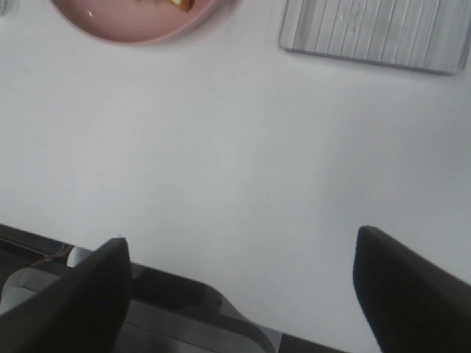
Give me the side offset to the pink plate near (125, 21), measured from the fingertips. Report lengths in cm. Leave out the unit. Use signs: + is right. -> -9.8
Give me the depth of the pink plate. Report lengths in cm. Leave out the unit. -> 34.7
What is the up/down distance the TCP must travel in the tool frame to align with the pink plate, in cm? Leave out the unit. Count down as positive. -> -7.2
